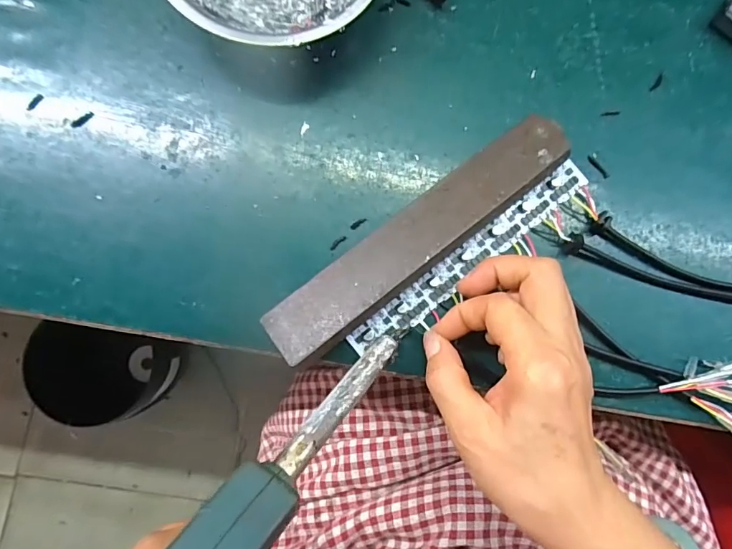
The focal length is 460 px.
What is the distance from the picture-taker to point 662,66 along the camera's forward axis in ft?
0.94

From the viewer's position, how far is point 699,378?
9.83 inches

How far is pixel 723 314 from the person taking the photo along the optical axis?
270 mm

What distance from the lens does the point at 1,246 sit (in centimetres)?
27.7

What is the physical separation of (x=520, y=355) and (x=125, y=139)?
0.818ft

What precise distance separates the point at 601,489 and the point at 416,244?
0.15m

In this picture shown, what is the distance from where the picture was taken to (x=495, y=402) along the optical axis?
0.22 meters

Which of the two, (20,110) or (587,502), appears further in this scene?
(20,110)

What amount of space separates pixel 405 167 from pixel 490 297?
99 millimetres

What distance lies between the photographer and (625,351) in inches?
10.43

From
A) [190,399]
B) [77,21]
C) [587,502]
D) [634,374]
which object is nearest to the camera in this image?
[587,502]

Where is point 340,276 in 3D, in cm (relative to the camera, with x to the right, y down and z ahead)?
(-1.3, 0.1, 25.5)

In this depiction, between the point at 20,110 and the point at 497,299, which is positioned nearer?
the point at 497,299

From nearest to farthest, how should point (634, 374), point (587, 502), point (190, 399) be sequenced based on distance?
point (587, 502) < point (634, 374) < point (190, 399)

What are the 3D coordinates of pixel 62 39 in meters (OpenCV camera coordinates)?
(-0.175, -0.138, 0.290)

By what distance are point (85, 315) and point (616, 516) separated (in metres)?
0.29

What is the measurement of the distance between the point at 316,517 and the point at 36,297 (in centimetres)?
22.7

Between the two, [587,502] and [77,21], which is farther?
[77,21]

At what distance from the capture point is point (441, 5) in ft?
0.95

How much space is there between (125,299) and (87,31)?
15.9 centimetres

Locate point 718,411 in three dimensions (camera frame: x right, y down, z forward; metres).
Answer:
(0.210, 0.082, 0.255)

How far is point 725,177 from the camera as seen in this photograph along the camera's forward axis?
0.923ft

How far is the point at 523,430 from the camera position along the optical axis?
199mm
